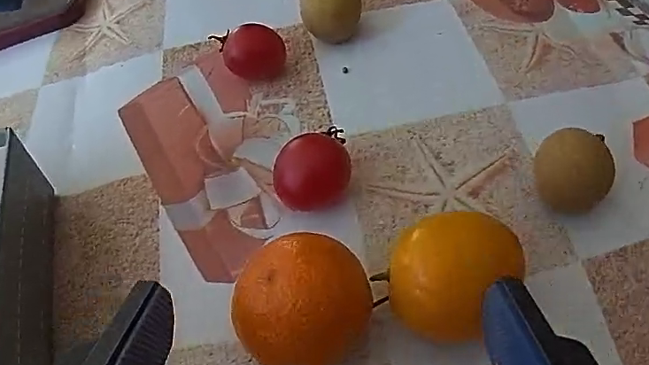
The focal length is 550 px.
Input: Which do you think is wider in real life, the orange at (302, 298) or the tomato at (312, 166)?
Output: The orange.
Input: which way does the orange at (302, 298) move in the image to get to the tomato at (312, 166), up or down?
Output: Up.
